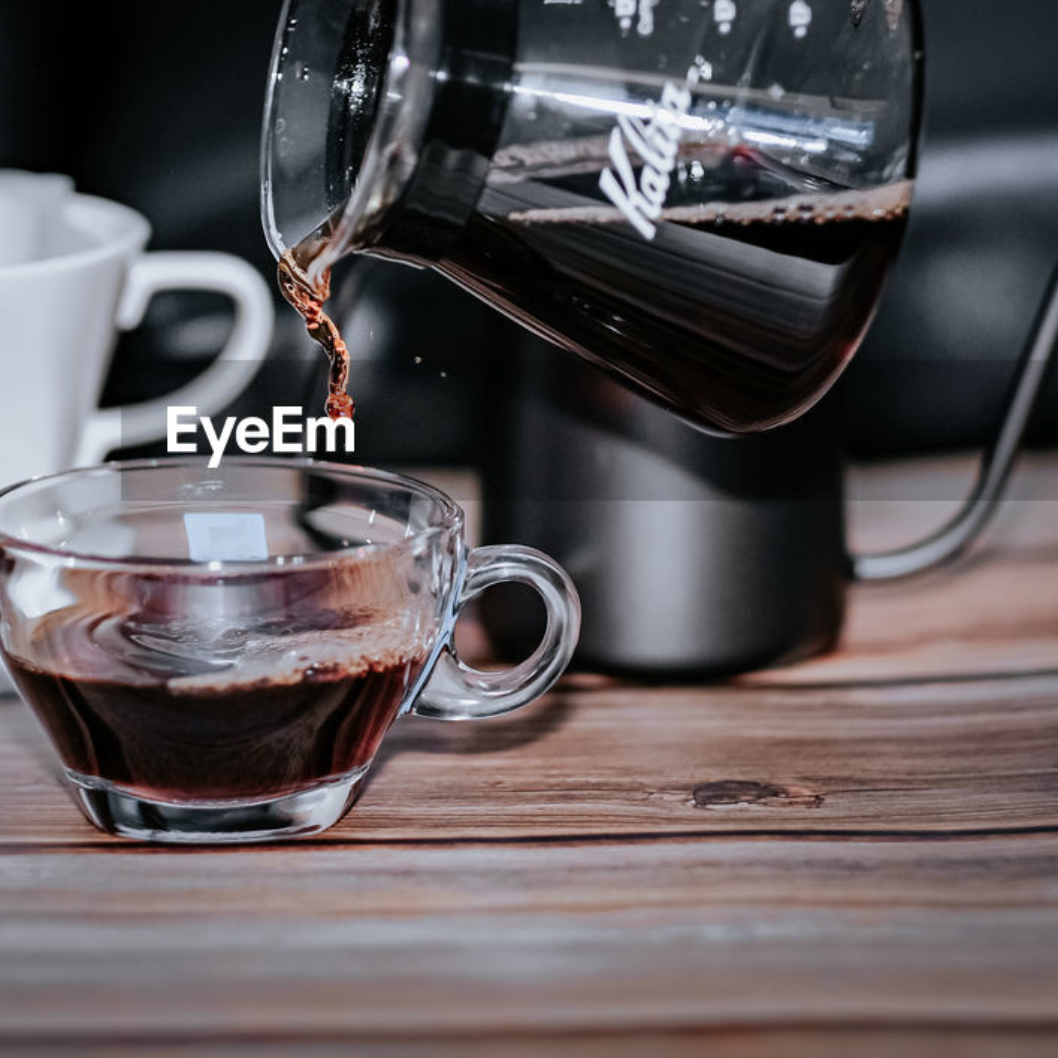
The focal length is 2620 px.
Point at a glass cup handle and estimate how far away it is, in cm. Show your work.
Position in the image: (525, 676)
Endpoints: (456, 721), (552, 558)
Size in pixels = sqrt((552 - 456)^2 + (721 - 558)^2) = 189 px
Actual size: about 3.6 cm
Depth = focal length * actual size / size in pixels = 2620 * 3.6 / 189 = 49.9 cm
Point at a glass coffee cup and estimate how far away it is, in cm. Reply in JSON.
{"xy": [241, 631], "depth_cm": 48.7}
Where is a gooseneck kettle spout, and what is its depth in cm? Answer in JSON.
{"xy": [1021, 393], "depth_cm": 62.9}
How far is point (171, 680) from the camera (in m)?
0.470
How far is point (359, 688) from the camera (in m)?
0.477
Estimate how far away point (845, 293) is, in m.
0.478
